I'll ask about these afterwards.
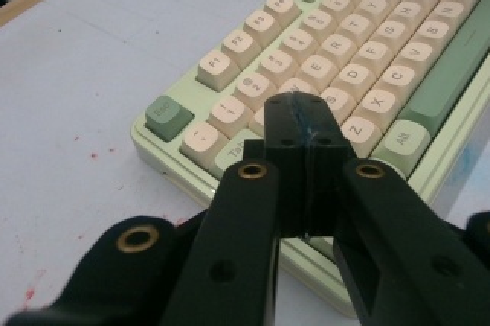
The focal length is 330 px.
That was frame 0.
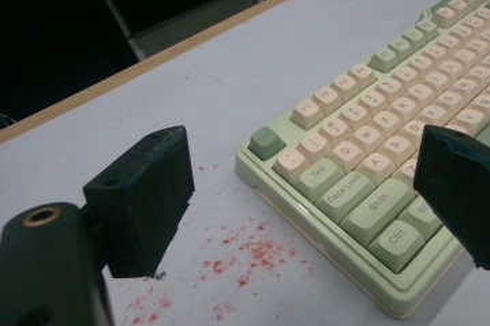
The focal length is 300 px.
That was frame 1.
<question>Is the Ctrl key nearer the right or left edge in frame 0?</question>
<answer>left</answer>
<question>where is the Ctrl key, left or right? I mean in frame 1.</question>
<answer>right</answer>
